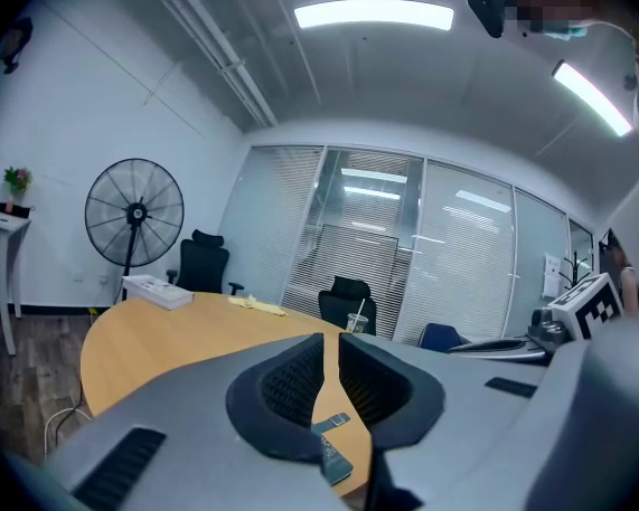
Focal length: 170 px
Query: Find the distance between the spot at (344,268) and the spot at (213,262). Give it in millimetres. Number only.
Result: 1321
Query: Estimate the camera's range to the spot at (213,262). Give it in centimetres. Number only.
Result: 159
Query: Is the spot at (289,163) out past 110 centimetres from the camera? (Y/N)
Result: Y
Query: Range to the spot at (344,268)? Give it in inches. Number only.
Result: 59
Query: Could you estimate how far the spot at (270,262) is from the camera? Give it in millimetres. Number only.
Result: 1651
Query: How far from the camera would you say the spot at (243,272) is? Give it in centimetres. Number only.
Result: 171
